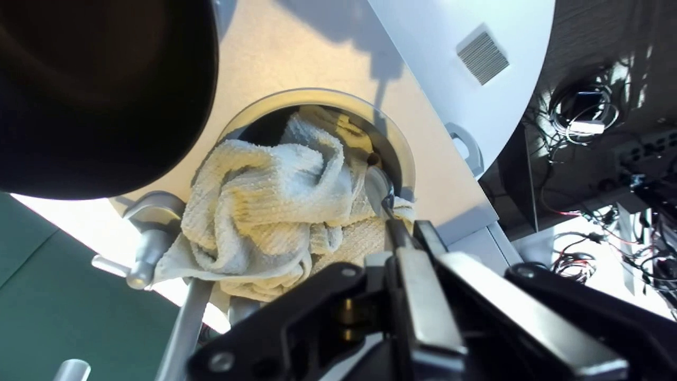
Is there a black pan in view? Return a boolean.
true
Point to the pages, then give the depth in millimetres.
not in the image
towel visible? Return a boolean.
true
